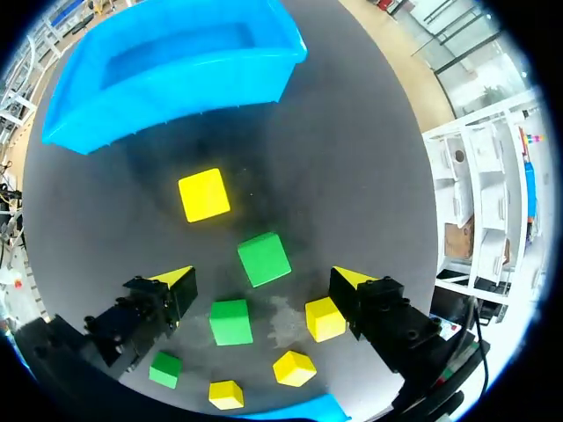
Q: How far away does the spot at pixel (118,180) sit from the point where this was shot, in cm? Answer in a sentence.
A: Looking through the camera, the spot at pixel (118,180) is about 13.2 cm away.
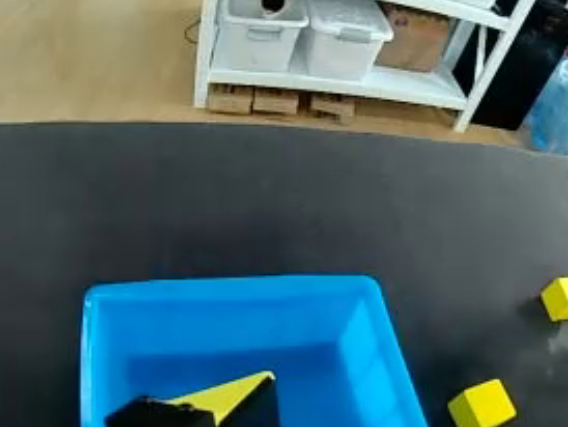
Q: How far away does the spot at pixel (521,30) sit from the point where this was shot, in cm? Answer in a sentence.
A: Looking through the camera, the spot at pixel (521,30) is about 145.6 cm away.
